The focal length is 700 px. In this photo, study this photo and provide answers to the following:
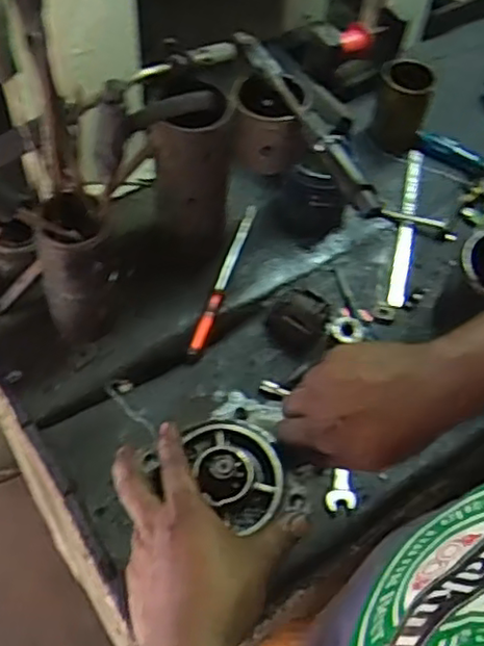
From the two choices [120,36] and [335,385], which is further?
[120,36]

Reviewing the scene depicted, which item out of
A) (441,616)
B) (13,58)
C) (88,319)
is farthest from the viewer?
(88,319)

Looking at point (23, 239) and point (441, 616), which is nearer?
point (441, 616)

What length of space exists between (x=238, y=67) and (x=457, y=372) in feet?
1.383

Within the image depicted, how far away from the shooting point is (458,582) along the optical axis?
0.358m

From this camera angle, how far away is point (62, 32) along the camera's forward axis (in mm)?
893

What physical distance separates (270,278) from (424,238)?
219 millimetres

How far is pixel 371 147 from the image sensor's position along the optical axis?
1.036 metres

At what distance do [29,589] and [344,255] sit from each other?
3.307ft

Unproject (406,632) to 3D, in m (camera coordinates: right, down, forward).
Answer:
(0.077, 0.145, 0.342)

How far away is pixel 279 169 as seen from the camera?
0.784m

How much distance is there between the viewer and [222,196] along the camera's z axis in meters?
0.803

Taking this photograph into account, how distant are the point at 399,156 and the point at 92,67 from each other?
0.470 m

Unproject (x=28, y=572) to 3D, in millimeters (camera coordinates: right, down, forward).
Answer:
(-443, 516, 1477)

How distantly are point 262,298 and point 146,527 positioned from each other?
0.426 m

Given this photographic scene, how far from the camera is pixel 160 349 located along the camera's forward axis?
850 millimetres

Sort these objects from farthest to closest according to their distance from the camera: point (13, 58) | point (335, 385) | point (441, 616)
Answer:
point (13, 58) > point (335, 385) > point (441, 616)

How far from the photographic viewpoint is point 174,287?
864mm

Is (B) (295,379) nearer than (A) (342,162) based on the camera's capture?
No

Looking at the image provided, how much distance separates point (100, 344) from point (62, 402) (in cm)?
8.0

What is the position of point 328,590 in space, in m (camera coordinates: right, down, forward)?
(0.088, 0.271, 0.734)

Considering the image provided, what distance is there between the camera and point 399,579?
0.403m

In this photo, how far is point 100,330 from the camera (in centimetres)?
83.1
